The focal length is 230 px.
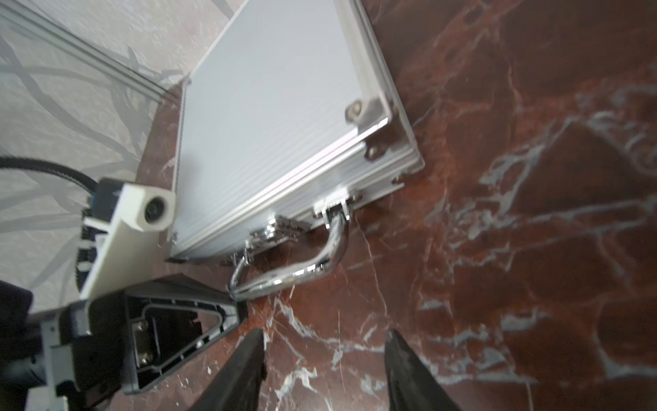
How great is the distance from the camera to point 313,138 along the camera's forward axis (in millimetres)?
120

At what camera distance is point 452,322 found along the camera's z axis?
0.388 feet

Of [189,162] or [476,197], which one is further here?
[189,162]

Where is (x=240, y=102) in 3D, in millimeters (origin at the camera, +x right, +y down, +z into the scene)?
(-63, -76, 180)

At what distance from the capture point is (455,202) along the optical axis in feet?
0.43

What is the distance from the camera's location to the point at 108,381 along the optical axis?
0.496 feet

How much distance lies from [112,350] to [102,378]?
0.01 m

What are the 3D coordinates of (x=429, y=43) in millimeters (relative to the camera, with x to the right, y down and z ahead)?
(77, -108, 164)

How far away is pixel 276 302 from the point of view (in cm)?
19.3

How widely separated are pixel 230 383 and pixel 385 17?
0.25 meters

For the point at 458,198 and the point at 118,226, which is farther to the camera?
the point at 118,226

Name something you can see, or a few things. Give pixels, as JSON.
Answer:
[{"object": "chrome handle", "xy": [302, 274]}]

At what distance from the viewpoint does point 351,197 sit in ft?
0.44

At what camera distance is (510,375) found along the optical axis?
0.332ft

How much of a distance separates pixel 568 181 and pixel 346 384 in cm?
15.4

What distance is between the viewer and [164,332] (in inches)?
6.67

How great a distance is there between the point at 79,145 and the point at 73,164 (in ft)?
0.15

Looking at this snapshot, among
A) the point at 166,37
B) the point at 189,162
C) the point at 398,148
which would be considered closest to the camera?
the point at 398,148
